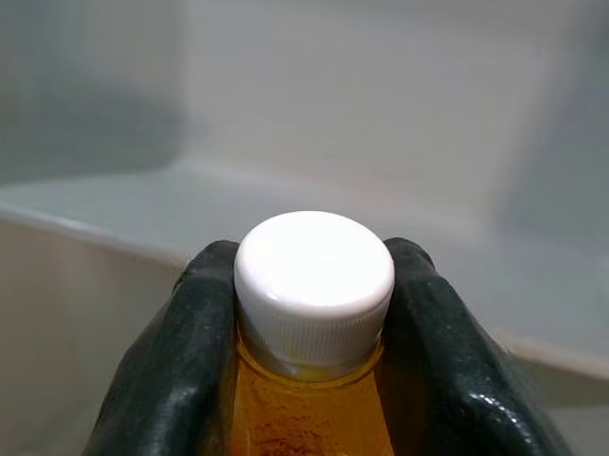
**How wide is the white cap at (311, 271) where the fingers would close on it?**
2.5 cm

**For this image, determine the depth of the white cap at (311, 271).
a) 7.1 cm b) 13.4 cm**
a) 7.1 cm

